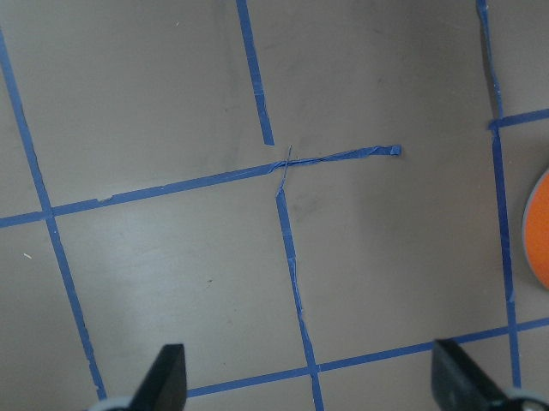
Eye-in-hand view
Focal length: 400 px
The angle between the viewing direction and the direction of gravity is 9 degrees.
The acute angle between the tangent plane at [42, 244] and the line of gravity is 90 degrees.
